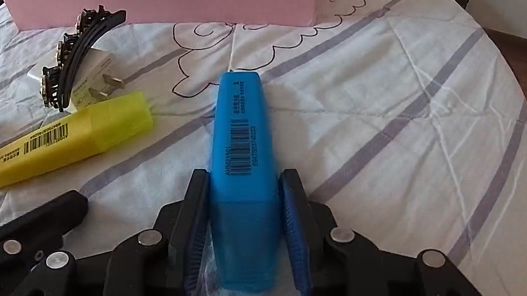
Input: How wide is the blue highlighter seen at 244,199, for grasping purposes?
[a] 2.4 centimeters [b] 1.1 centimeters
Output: [a] 2.4 centimeters
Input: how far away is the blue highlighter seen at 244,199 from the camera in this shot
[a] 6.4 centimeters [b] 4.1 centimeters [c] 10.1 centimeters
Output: [c] 10.1 centimeters
